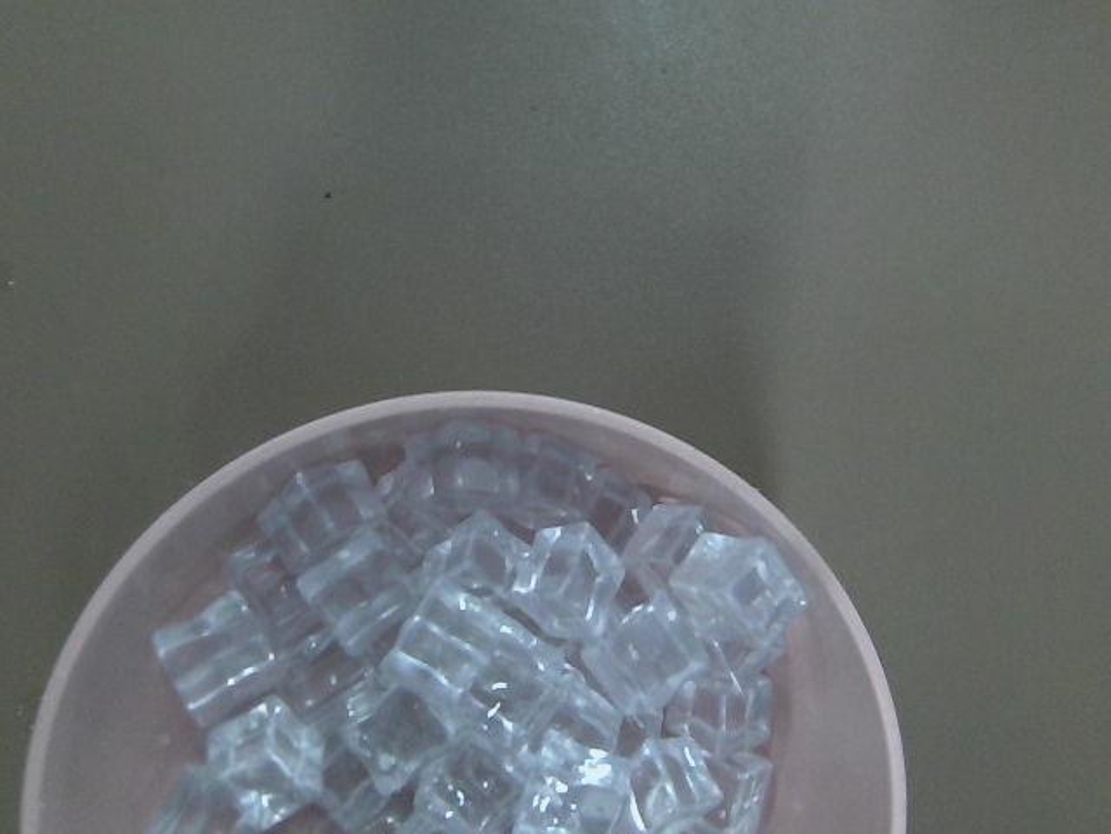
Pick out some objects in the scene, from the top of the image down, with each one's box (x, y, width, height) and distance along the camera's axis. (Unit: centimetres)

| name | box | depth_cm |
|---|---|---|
| pink bowl | [21, 393, 885, 441] | 19.9 |
| clear plastic cube | [257, 460, 128, 115] | 21.4 |
| clear plastic cube | [621, 504, 89, 76] | 21.4 |
| clear plastic cube | [422, 511, 107, 87] | 22.1 |
| clear plastic cube | [512, 523, 113, 118] | 22.1 |
| clear plastic cube | [297, 528, 120, 132] | 21.6 |
| clear plastic cube | [670, 533, 135, 113] | 20.7 |
| clear plastic cube | [226, 540, 104, 115] | 21.6 |
| clear plastic cube | [153, 591, 130, 137] | 21.2 |
| clear plastic cube | [582, 594, 126, 122] | 22.0 |
| clear plastic cube | [278, 643, 92, 90] | 21.9 |
| clear plastic cube | [665, 674, 107, 84] | 22.9 |
| clear plastic cube | [344, 688, 107, 108] | 22.0 |
| clear plastic cube | [207, 697, 116, 134] | 21.8 |
| clear plastic cube | [514, 731, 118, 103] | 20.5 |
| clear plastic cube | [415, 735, 108, 97] | 21.2 |
| clear plastic cube | [318, 737, 71, 97] | 22.3 |
| clear plastic cube | [632, 738, 92, 93] | 22.6 |
| clear plastic cube | [707, 752, 65, 82] | 23.3 |

